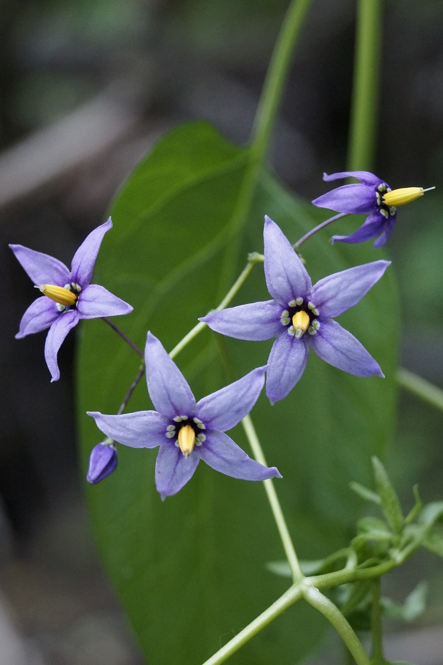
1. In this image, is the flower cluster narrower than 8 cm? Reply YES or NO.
YES.
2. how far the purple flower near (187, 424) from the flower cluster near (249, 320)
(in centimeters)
1.2 cm.
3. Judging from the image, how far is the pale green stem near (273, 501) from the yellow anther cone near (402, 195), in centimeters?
3.5 cm.
